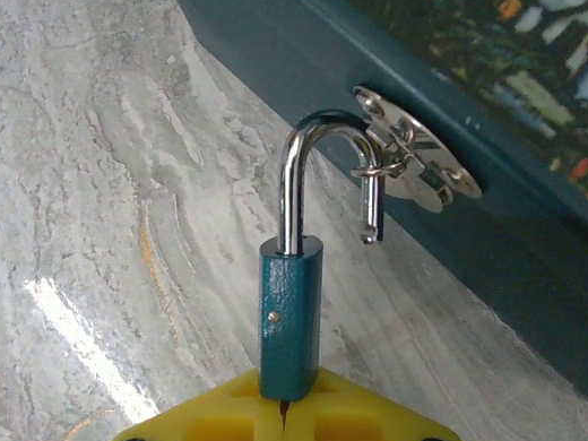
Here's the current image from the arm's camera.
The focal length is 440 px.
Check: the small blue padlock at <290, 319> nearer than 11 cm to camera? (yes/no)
yes

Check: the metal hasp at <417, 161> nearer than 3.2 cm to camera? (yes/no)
no

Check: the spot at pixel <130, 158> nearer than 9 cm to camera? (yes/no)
no

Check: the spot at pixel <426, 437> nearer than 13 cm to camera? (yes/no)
yes

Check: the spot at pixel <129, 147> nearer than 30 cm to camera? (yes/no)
yes

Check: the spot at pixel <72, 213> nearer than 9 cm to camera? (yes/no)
no

